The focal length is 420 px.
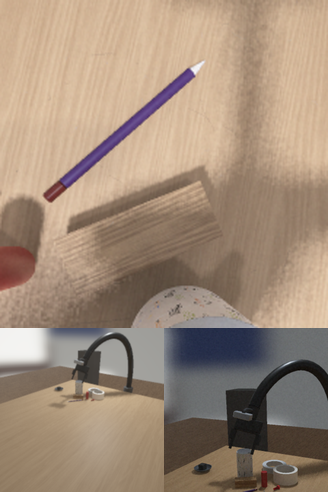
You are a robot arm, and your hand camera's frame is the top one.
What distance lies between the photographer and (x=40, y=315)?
25.3cm

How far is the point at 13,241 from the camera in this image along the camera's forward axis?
0.26 meters

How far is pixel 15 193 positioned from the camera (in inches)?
10.49

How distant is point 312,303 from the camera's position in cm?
25.6

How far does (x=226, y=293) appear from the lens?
257 millimetres

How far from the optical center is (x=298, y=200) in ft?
0.88

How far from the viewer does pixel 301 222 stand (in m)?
0.27
